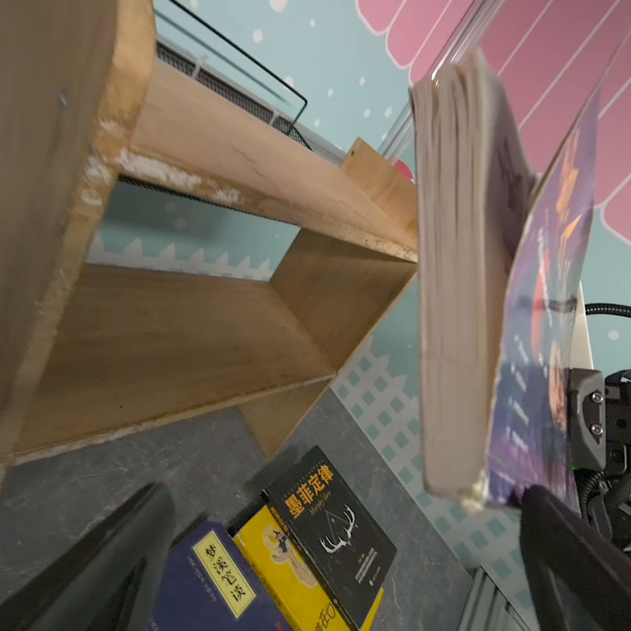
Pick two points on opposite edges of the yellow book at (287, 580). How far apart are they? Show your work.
Actual size ≈ 6.0 cm
Edges: (270, 592), (309, 567)
Size in pixels = √((309 - 270)² + (592 - 567)²) = 46 px
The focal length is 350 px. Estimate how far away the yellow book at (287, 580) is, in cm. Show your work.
Distance = focal length · actual size / size in pixels = 350 · 6.0 / 46 = 45.7 cm
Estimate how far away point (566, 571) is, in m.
0.069
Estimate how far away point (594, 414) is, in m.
0.253
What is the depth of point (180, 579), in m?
0.407
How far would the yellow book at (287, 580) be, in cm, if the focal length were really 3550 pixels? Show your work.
Distance = focal length · actual size / size in pixels = 3550 · 6.0 / 46 = 463.0 cm
